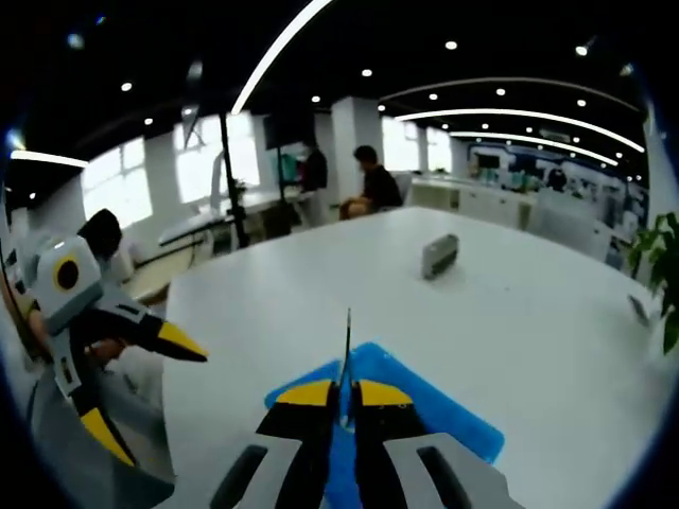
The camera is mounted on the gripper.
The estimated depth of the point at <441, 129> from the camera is 481.0 cm.
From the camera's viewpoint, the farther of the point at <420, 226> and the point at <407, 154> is the point at <407, 154>.
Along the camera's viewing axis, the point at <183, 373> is 23.6 cm out.
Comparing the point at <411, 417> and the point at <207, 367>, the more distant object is the point at <207, 367>.
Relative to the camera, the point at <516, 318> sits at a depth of 29.0 cm.
